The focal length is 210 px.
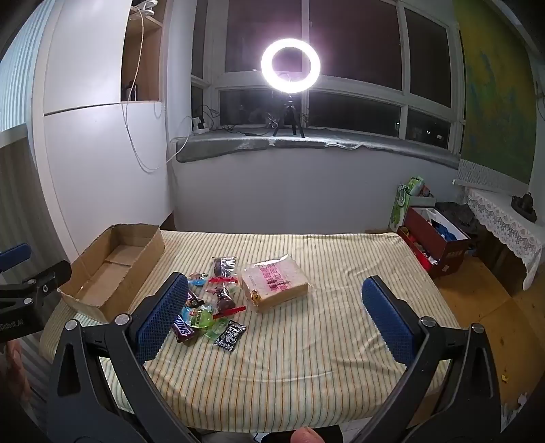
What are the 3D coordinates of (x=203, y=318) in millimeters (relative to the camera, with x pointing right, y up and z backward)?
(-105, -157, -280)

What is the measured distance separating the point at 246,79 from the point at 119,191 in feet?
4.034

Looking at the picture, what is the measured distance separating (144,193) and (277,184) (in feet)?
1.796

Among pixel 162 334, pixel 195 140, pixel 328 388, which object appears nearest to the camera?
pixel 162 334

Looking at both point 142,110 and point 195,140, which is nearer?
point 142,110

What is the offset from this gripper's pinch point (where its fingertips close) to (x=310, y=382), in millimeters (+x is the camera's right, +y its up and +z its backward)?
(47, -176, -73)

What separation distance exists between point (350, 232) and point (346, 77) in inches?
46.85

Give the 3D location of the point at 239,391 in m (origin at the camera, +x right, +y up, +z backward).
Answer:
(-0.042, -0.218, -0.190)

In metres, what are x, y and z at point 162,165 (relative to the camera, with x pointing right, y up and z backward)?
(-0.474, 0.214, -0.792)

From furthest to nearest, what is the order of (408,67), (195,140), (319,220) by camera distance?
1. (408,67)
2. (319,220)
3. (195,140)

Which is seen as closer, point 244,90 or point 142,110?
point 142,110

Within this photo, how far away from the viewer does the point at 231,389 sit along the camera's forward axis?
0.191 metres

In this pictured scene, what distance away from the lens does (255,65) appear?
125.6cm

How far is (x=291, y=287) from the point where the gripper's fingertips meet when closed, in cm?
21.7

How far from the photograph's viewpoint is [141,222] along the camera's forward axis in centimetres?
66.2

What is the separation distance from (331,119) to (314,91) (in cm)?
25.4

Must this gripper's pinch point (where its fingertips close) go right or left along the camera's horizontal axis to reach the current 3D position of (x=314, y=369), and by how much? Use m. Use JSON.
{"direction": "right", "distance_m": 0.054}

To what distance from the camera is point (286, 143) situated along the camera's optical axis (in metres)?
0.816

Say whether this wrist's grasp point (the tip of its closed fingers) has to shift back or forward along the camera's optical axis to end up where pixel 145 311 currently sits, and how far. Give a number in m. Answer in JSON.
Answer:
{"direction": "back", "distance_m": 0.061}

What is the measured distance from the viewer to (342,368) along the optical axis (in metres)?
0.216

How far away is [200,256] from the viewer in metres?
0.436

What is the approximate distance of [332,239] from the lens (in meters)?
0.499

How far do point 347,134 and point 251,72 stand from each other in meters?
0.824

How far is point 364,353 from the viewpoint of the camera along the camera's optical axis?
23.2 cm

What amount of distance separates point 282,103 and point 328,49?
1.937ft

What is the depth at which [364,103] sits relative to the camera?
137.2cm

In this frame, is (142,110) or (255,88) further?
(255,88)
